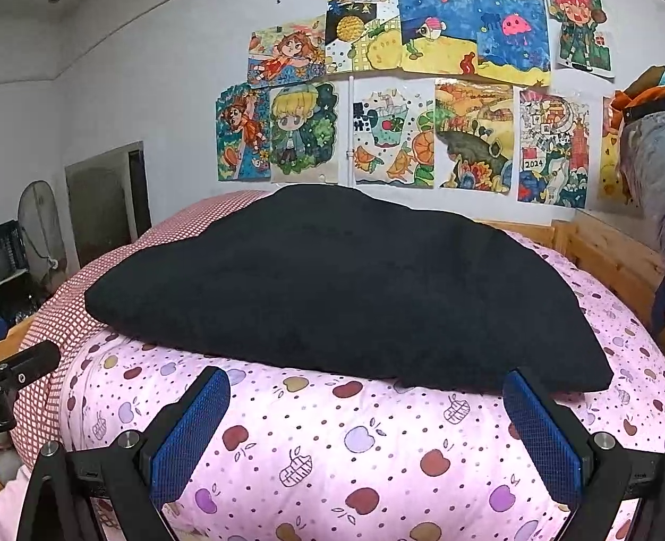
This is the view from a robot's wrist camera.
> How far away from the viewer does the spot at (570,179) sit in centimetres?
Depth: 82.8 centimetres.
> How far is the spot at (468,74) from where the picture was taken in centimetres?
That's 82.4 centimetres.
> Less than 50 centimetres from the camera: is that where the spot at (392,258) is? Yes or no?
Yes
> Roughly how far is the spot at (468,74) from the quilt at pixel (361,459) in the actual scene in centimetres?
The distance is about 105.2 centimetres.
